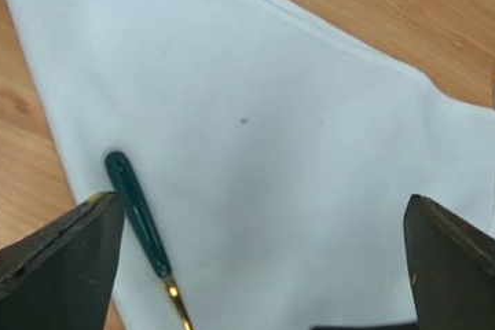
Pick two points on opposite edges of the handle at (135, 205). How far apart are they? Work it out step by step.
Real size ~ 8.6 cm
Endpoints: (111, 152), (168, 275)
Size in pixels = sqrt((168 - 111)**2 + (275 - 152)**2) = 136 px
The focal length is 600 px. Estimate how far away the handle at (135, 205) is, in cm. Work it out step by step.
Depth = focal length * real size / size in pixels = 600 * 8.6 / 136 = 37.9 cm
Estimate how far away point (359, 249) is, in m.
0.427
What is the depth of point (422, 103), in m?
0.456
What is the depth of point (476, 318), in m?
0.099
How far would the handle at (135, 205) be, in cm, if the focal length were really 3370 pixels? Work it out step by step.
Depth = focal length * real size / size in pixels = 3370 * 8.6 / 136 = 213.1 cm
